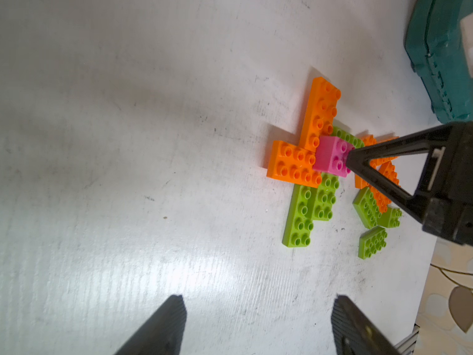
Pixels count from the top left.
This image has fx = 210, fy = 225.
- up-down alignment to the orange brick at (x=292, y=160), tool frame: 22 mm up.
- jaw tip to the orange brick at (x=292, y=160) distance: 123 mm.
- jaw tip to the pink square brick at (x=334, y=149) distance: 146 mm.
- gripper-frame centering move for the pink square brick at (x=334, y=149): 70 mm right, then 30 mm up.
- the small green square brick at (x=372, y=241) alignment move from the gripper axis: 175 mm right, then 129 mm down.
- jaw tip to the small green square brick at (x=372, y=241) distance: 289 mm.
